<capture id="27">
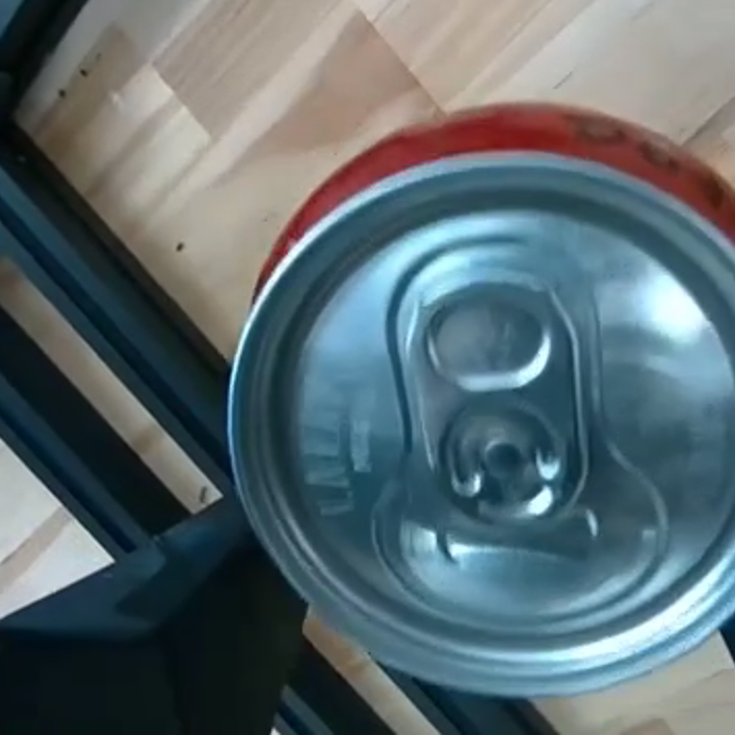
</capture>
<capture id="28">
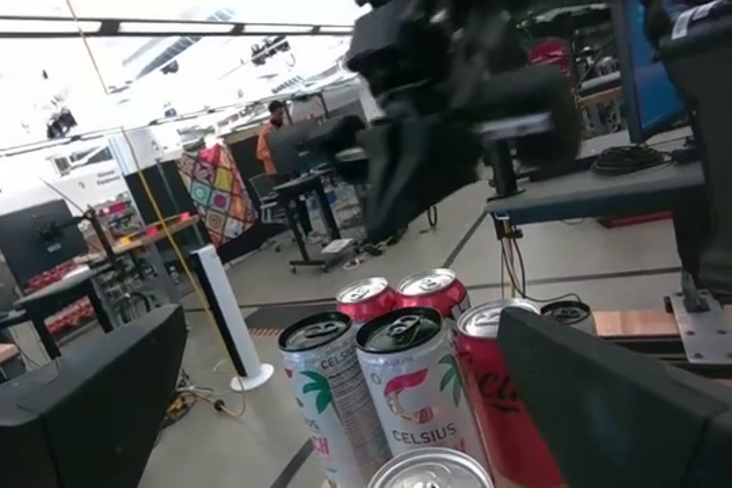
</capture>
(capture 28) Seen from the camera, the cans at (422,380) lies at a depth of 23.7 cm.
